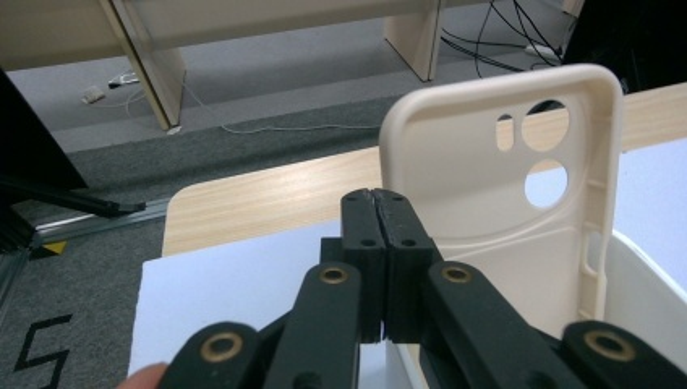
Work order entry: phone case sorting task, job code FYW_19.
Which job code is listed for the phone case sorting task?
The job code listed is FYW_19.
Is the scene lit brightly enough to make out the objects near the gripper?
Yes, the lighting is bright enough to see the nearby objects clearly.
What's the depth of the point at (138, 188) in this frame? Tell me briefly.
Approximately 4.4 feet.
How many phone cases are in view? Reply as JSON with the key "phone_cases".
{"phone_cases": 1}
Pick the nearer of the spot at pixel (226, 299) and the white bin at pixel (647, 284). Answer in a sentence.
The white bin is in front.
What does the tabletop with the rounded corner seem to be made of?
It seems to be made of pale wood or a wood-effect laminate.
